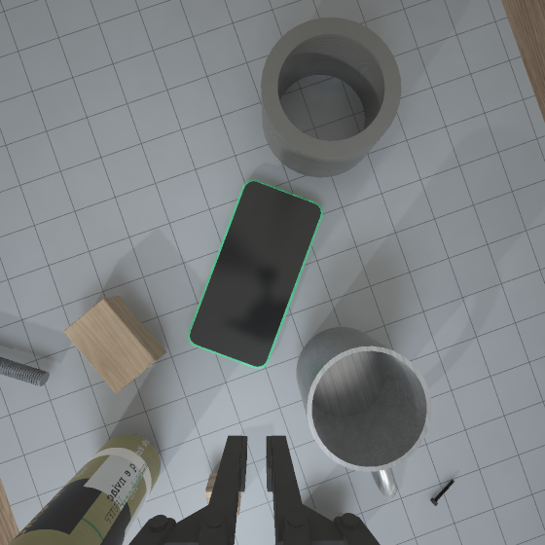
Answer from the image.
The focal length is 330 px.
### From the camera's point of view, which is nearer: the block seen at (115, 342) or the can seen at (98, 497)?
The can

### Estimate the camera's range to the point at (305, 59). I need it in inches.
10.1 in

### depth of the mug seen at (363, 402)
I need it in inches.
10.9 in

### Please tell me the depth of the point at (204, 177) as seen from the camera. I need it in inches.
11.0 in

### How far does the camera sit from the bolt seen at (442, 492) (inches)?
11.0 in

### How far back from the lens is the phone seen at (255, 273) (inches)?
10.7 in

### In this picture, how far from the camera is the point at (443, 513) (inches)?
11.1 in

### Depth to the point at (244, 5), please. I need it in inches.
11.1 in

